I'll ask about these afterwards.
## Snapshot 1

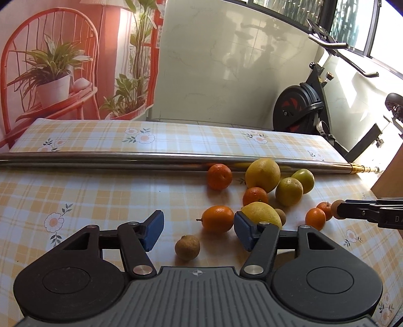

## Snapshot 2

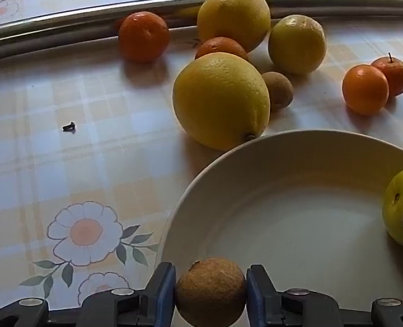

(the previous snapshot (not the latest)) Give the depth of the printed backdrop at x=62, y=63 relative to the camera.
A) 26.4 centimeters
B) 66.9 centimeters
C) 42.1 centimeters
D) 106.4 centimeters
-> C)
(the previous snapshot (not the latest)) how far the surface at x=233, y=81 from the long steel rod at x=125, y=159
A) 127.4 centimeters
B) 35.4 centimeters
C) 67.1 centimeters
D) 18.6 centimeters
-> A)
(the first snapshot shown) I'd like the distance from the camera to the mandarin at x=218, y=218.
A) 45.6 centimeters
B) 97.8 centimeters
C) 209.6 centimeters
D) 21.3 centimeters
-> D)
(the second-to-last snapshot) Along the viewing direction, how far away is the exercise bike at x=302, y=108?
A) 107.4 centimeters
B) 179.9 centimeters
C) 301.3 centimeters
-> A)
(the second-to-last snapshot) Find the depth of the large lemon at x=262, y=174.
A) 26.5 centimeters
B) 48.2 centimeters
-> A)
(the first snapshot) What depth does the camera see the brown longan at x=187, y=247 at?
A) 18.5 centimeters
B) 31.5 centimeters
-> A)
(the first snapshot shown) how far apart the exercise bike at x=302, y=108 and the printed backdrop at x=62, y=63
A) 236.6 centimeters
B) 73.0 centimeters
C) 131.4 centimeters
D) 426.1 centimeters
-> C)
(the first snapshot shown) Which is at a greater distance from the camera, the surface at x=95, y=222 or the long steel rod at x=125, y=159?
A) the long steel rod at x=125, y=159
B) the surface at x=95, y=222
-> A)
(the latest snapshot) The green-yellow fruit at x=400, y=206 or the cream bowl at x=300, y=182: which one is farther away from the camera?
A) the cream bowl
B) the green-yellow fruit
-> A)
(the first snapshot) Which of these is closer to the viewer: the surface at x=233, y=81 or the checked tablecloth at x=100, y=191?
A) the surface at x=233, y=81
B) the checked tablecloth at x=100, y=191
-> B)
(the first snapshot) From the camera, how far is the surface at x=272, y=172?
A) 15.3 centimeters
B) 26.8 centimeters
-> B)
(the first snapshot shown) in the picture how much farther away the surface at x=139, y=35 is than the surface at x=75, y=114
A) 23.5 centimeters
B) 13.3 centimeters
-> B)
